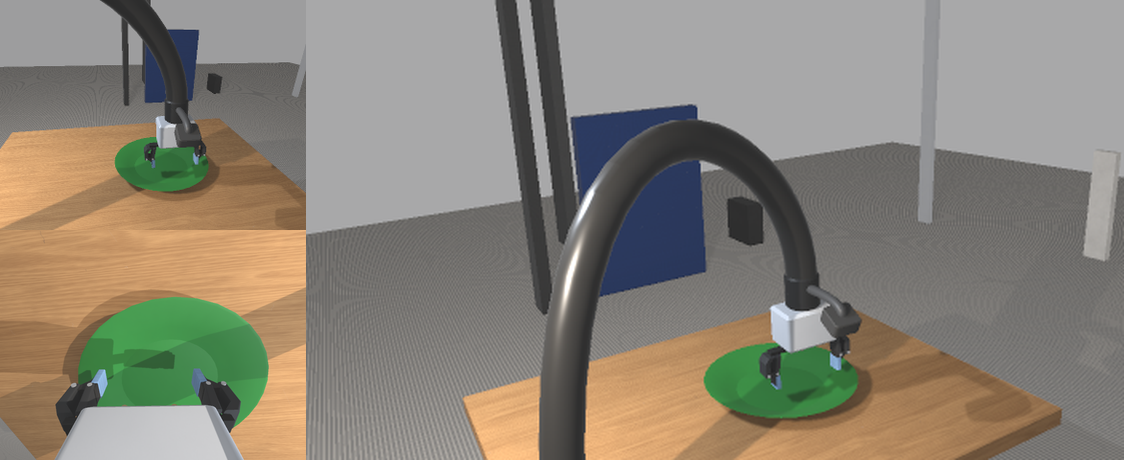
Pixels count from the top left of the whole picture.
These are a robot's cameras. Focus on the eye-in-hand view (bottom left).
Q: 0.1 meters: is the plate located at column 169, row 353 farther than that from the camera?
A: Yes.
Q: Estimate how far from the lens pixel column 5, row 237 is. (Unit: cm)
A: Somewhere near 12.8 centimeters.
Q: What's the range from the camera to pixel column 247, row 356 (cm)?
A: About 15.8 centimeters.
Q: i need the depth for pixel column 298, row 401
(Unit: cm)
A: That's 21.2 centimeters.
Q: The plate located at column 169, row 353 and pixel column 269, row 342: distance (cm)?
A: My estimate is 13.1 centimeters.
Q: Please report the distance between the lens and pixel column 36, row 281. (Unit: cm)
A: About 14.4 centimeters.
